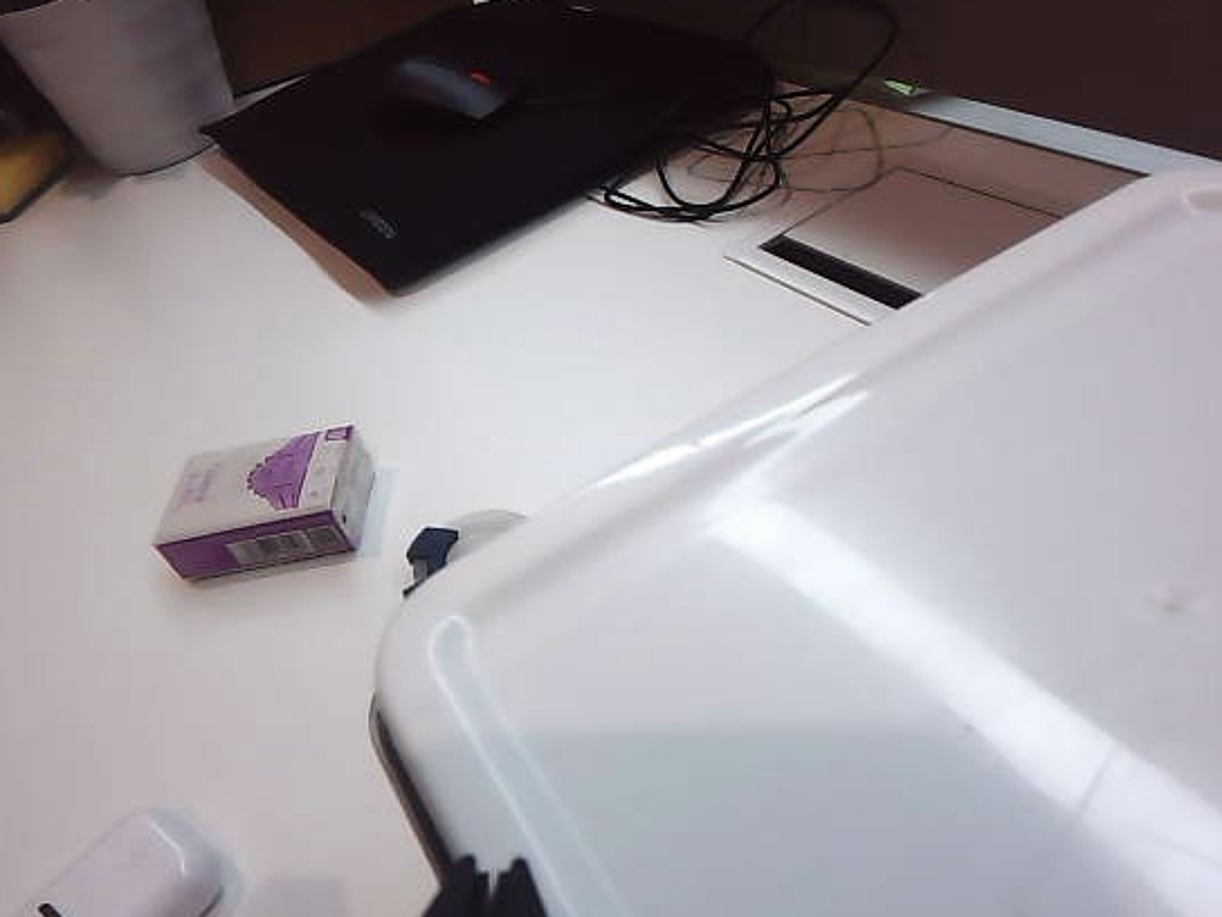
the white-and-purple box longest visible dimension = 8.3 centimeters
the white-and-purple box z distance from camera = 40.2 centimeters
